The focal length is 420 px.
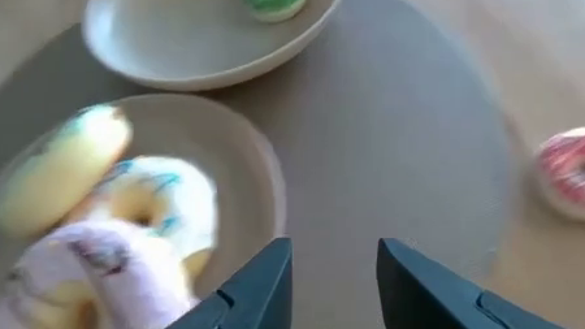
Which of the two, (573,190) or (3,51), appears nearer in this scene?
(573,190)

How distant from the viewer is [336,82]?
0.279 meters

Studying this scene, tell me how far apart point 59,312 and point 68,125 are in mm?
92

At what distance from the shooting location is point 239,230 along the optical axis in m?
0.226

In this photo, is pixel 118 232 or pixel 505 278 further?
pixel 505 278

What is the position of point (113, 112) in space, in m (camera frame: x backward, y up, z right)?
(-0.230, 0.028, -0.096)

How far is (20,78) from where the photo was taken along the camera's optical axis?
1.122 ft

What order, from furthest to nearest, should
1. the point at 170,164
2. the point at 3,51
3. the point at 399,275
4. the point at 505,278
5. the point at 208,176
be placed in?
1. the point at 3,51
2. the point at 208,176
3. the point at 170,164
4. the point at 505,278
5. the point at 399,275

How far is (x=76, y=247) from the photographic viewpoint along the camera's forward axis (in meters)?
0.166

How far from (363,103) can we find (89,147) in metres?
0.158

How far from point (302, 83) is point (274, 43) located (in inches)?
1.60

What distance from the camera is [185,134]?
0.261 m

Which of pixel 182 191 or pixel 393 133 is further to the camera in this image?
pixel 393 133

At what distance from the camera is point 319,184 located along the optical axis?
23.7cm

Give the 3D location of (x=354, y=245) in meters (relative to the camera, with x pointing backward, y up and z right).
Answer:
(-0.213, -0.041, 0.031)

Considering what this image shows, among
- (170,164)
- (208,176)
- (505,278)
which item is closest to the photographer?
(505,278)

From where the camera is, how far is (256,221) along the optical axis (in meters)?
0.228

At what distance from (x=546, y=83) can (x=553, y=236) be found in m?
0.100

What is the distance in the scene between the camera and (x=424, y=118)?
0.250 meters

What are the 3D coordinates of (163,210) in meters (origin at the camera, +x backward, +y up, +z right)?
(-0.205, -0.022, -0.063)

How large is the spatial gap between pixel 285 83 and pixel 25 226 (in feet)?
0.562

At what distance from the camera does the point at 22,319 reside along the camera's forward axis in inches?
6.42

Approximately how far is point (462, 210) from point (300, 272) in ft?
0.290
